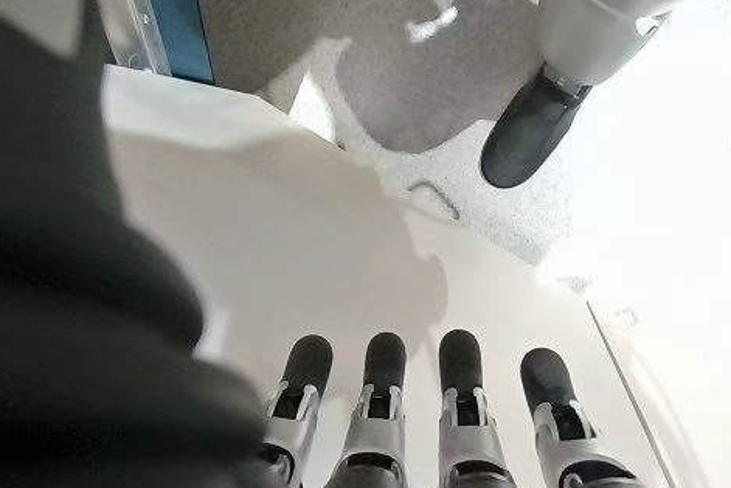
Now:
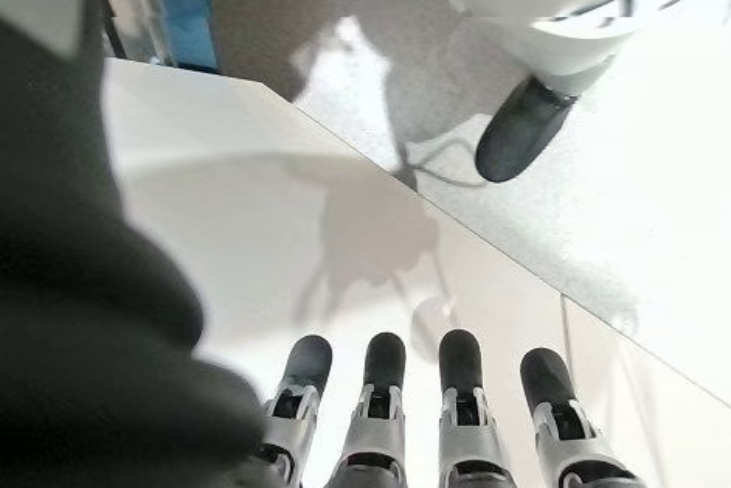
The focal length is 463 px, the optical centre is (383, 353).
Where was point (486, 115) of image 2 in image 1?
[488, 120]
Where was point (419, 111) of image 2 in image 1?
[420, 120]
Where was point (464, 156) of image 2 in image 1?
[467, 164]
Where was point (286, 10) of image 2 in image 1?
[277, 25]
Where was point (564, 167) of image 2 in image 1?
[573, 168]
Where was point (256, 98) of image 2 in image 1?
[254, 111]
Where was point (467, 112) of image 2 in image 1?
[468, 119]
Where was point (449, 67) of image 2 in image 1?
[449, 74]
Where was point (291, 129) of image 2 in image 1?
[290, 141]
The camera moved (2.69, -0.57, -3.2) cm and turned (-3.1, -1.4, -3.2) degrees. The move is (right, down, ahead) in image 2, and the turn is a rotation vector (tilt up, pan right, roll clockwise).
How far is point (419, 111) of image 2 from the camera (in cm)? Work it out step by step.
Match in image 1: (420, 120)
Lens distortion: small
With the camera's turn undone = (420, 120) rotated by (3.1, 1.4, 3.2) degrees = (447, 90)
Disparity in x = 447 − 419 = 28 px
Pixels from centre = 447 − 383 = 64 px
Depth = (focal length × move right − pixels from centre × move ahead) / disparity = (463 × 2.69 − 64 × (-3.2)) / 28 = (1245.47 − (-204.8)) / 28 = 1450.27 / 28 = 51.8 cm
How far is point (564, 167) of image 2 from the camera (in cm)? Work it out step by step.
Match in image 1: (573, 168)
Lens distortion: small
With the camera's turn undone = (573, 168) rotated by (3.1, 1.4, 3.2) degrees = (602, 148)
Disparity in x = 602 − 564 = 38 px
Pixels from centre = 602 − 383 = 219 px
Depth = (focal length × move right − pixels from centre × move ahead) / disparity = (463 × 2.69 − 219 × (-3.2)) / 38 = (1245.47 − (-700.8)) / 38 = 1946.27 / 38 = 51.2 cm
